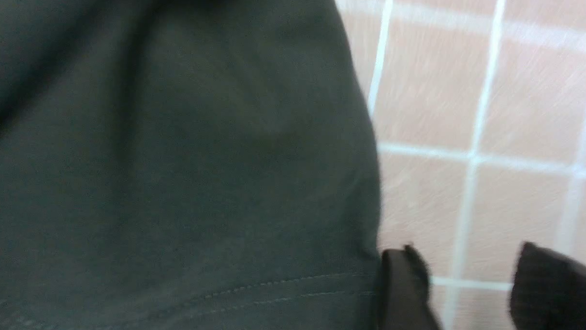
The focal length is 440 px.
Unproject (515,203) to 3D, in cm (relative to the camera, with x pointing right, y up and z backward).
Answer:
(7.7, -1.3, -15.1)

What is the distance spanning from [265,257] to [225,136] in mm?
46

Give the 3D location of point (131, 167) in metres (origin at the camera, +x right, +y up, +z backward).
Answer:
(-0.056, -0.001, -0.154)

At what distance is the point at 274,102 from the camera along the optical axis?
15.0 centimetres

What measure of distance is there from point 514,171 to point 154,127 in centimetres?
12.5

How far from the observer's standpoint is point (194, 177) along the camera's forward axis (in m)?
0.155

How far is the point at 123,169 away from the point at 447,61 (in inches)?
4.57

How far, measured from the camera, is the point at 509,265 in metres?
0.155

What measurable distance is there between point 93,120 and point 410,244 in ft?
0.385

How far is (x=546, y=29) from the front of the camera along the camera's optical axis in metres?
0.143

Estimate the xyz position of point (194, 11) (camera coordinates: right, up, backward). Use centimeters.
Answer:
(-3.2, 5.0, -14.5)

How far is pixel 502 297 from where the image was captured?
0.515 feet

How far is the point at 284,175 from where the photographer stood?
0.502ft

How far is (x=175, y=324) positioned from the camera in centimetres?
16.2

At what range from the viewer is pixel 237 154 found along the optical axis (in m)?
0.153

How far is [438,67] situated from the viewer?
0.144m

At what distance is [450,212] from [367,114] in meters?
0.045

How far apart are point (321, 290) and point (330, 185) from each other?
38mm
